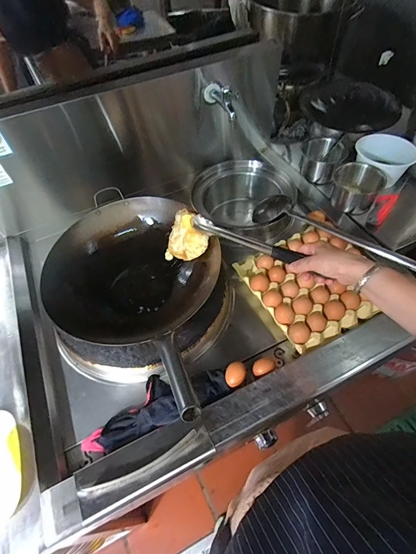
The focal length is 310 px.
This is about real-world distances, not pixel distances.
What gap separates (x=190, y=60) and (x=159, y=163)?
1.237 feet

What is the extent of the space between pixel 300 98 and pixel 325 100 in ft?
0.312

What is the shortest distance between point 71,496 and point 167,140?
1.001 m

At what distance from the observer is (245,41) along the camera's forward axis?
1.089 m

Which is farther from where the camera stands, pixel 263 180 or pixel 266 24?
pixel 266 24

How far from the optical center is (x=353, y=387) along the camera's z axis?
5.006 feet

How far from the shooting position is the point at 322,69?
3.707ft

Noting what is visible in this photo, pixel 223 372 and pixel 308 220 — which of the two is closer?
pixel 223 372

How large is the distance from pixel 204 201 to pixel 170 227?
0.639 feet

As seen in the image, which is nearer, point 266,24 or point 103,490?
point 103,490

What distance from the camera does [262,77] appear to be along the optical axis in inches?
44.22

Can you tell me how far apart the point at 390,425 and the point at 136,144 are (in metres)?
1.556

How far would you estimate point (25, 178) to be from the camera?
104.1 cm

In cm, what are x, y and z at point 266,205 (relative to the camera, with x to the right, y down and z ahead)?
(16.8, -20.6, 90.7)

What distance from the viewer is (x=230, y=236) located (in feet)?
2.153

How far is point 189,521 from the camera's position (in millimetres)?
1128

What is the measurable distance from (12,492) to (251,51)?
141.7cm

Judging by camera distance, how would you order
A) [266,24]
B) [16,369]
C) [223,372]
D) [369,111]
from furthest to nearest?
[266,24], [369,111], [16,369], [223,372]

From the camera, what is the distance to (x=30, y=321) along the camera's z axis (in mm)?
744

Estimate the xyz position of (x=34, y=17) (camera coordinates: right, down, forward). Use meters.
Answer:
(-0.703, -1.055, 1.272)

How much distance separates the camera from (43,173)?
105.0 cm

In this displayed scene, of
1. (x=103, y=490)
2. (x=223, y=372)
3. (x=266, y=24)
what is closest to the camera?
(x=103, y=490)

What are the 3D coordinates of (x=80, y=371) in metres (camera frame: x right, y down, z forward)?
(-0.280, 0.208, 0.687)
